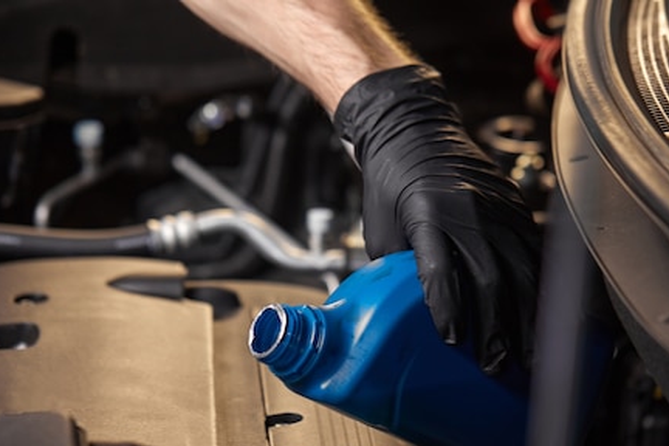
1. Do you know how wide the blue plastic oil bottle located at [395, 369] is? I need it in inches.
3.8 inches.
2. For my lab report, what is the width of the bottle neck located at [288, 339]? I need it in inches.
1.6 inches.
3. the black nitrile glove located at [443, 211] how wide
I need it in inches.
3.7 inches.
